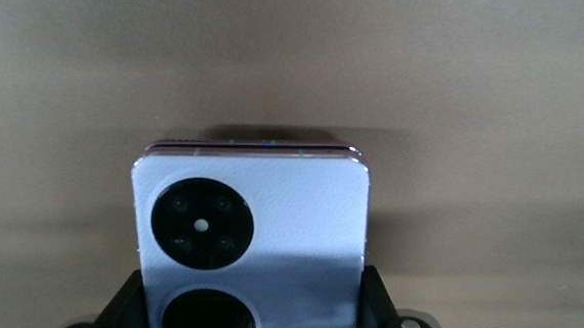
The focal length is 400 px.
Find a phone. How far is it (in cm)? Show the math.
Position in the image: (252, 227)
Endpoints: (139, 254), (364, 258)
Size in the image = sqrt((364 - 139)**2 + (258 - 254)**2) = 225 px
Real size ~ 7.1 cm
Depth = focal length * real size / size in the image = 400 * 7.1 / 225 = 12.6 cm
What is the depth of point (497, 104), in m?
0.133
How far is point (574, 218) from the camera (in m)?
0.149
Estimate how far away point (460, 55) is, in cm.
12.7
